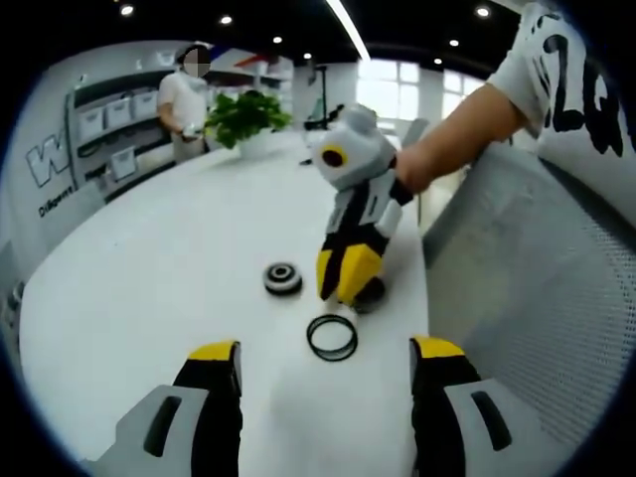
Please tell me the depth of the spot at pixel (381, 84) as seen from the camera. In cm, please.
348.2 centimetres
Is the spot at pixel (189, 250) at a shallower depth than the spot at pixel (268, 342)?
no
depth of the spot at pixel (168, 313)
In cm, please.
19.1 centimetres
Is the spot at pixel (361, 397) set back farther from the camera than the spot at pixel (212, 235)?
no
